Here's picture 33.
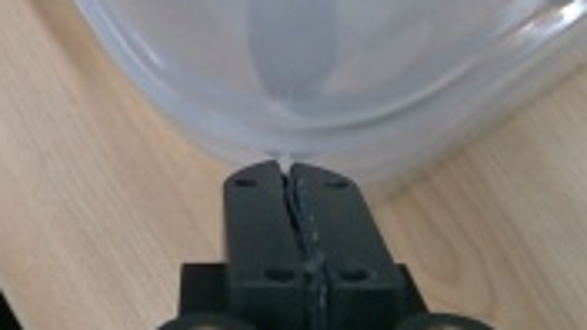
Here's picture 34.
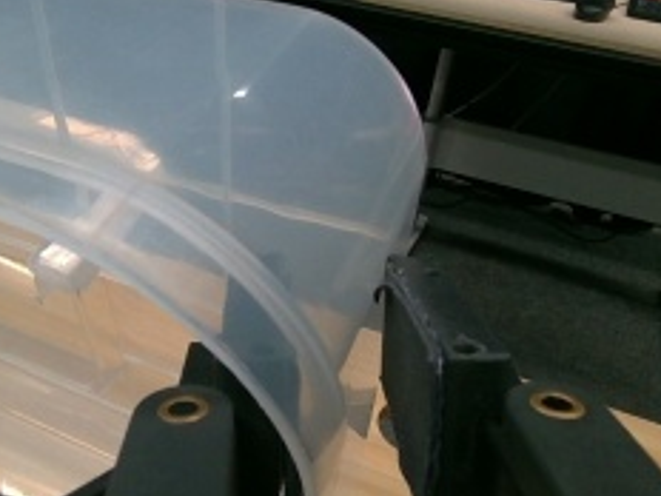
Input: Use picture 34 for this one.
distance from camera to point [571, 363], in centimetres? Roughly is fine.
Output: roughly 152 centimeters
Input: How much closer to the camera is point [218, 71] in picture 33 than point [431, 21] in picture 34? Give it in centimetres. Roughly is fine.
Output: 80 centimeters
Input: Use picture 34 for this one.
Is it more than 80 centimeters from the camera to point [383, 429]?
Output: no
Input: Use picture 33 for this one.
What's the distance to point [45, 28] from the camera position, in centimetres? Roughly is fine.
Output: roughly 23 centimeters
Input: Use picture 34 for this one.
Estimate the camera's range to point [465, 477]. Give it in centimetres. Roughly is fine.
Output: roughly 7 centimeters
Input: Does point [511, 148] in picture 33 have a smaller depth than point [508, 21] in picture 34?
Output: yes
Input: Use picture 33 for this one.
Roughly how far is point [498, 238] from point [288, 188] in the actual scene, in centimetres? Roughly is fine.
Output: roughly 11 centimeters
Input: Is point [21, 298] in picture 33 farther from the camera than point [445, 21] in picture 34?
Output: no
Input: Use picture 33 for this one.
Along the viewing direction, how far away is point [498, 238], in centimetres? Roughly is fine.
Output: roughly 21 centimeters
